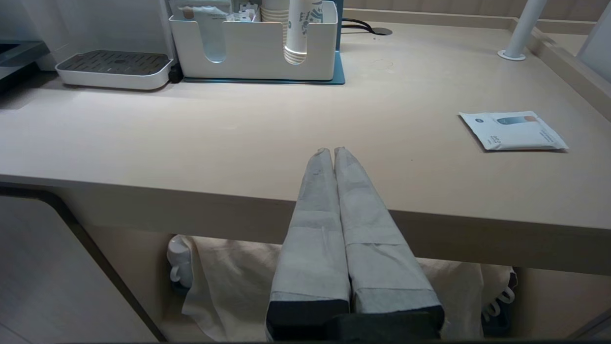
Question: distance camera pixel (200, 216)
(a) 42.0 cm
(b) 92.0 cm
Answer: a

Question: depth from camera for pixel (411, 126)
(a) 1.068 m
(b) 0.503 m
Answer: b

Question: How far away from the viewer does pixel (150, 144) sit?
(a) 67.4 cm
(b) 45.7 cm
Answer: b

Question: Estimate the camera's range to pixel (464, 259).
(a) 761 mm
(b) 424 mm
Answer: b

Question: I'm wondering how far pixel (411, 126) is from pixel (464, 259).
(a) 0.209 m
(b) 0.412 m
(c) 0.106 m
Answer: a

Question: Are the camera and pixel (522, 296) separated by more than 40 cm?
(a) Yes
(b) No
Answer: a

